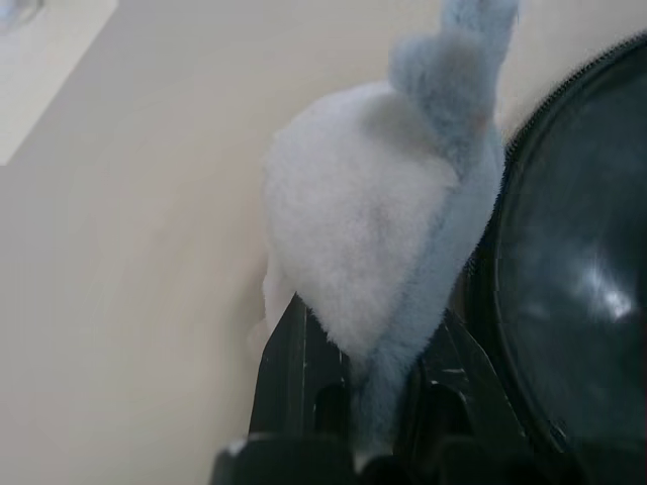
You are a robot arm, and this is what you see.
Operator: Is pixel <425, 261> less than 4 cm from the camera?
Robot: nope
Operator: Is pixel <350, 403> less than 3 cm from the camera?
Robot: nope
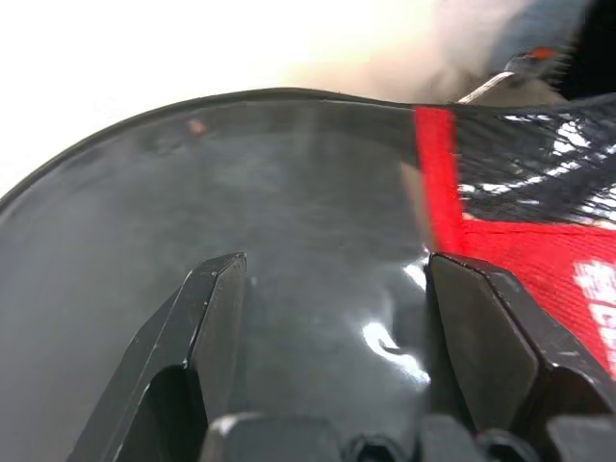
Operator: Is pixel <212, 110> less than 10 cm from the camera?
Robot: nope
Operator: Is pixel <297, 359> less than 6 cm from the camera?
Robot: nope
